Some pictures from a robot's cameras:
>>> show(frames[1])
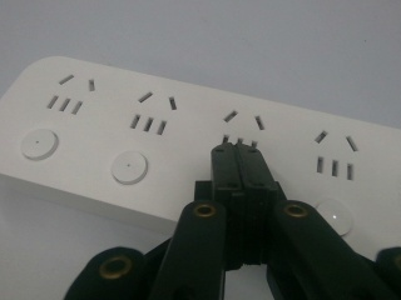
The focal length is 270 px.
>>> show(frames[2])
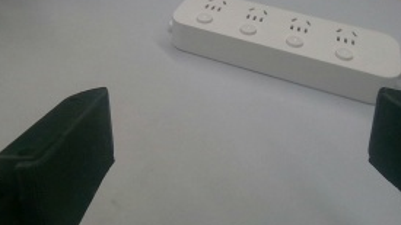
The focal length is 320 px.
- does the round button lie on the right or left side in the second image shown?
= right
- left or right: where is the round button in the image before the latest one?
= left
